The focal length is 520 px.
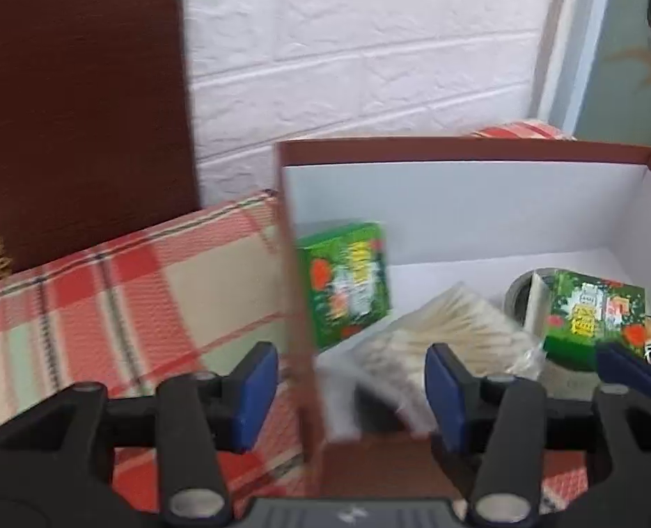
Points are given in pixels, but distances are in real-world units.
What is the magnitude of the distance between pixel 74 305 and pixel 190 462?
295 mm

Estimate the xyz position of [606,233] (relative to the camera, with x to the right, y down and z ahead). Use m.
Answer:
(0.227, -0.023, 0.379)

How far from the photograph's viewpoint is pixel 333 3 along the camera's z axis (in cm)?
41.1

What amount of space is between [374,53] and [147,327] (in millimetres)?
326

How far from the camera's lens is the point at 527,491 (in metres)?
0.063

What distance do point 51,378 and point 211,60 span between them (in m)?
0.263

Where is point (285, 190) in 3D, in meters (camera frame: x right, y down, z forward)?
(-0.020, -0.038, 0.264)

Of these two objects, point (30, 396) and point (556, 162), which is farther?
point (556, 162)

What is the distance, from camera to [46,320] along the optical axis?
31.5 cm

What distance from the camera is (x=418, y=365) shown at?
24.1 cm

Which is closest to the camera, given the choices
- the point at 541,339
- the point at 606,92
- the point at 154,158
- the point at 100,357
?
the point at 541,339

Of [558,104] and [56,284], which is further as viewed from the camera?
[558,104]

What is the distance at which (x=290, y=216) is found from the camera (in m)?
0.247

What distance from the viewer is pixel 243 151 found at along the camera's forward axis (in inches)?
17.80

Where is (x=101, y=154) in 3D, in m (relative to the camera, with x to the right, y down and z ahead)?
(-0.164, -0.078, 0.350)

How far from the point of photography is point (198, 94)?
15.48 inches

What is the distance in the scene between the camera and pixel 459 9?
0.490m

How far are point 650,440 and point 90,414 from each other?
9.7 centimetres

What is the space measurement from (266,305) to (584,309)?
19.7 cm

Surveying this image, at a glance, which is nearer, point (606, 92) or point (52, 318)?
point (52, 318)

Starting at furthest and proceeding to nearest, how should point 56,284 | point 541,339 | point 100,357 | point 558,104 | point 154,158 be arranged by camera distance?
point 558,104 > point 154,158 > point 56,284 > point 100,357 > point 541,339

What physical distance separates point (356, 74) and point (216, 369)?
0.311 metres

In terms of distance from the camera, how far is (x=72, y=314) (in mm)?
320
